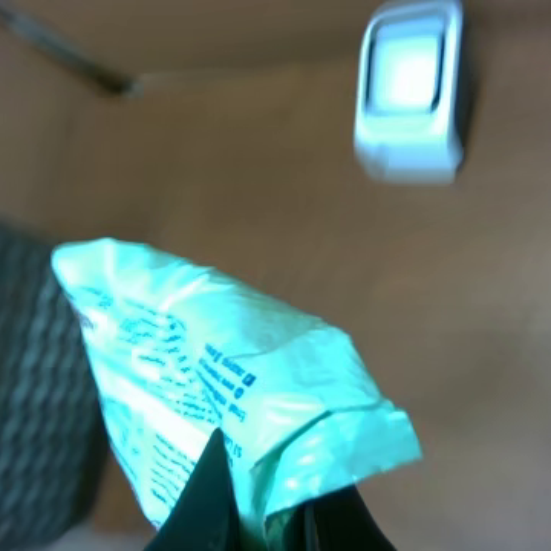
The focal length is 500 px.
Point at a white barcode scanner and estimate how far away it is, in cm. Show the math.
Pixel: (415, 86)
Edge pixels: (359, 87), (469, 94)
Size in pixels = sqrt((469 - 359)^2 + (94 - 87)^2) = 110 px
True size ≈ 9.6 cm
Distance from the camera = focal length * true size / size in pixels = 500 * 9.6 / 110 = 43.6 cm
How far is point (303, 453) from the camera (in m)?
0.07
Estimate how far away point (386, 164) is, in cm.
48.1
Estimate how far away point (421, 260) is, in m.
0.45
